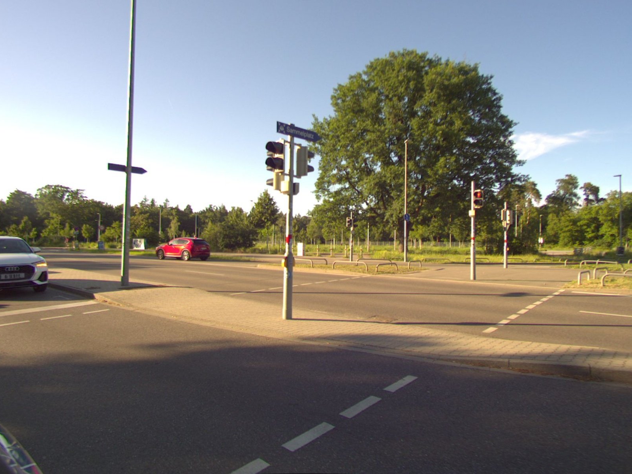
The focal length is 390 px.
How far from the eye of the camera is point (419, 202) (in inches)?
1593

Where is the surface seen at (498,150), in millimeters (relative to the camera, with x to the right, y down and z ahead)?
(16804, -7728, 36553)

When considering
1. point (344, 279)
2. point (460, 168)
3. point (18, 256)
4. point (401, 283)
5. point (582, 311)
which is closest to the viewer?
point (582, 311)

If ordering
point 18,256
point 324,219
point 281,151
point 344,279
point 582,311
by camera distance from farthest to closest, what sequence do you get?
1. point 324,219
2. point 344,279
3. point 18,256
4. point 582,311
5. point 281,151

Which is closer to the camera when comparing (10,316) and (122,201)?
(10,316)

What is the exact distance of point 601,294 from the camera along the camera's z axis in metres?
10.1

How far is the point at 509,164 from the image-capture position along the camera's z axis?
129 ft

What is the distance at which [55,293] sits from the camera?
33.9ft

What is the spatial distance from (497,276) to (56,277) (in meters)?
16.4

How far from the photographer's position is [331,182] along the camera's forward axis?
39345 mm

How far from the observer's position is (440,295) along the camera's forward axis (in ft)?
33.0

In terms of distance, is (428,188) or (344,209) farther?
(344,209)

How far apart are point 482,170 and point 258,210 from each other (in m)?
22.1

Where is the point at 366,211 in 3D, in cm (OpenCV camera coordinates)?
(545, -268, 4229)

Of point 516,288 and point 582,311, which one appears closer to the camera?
point 582,311

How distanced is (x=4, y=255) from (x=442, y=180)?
96.6 ft

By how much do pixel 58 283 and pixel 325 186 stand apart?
32024 millimetres

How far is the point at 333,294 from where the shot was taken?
10344 mm

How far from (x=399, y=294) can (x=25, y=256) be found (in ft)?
33.0

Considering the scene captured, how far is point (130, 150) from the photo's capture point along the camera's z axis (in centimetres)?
1127

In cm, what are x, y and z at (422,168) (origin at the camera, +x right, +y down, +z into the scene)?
(930, -582, 3480)

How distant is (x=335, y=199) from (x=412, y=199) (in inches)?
506

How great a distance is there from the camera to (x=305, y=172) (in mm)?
7236
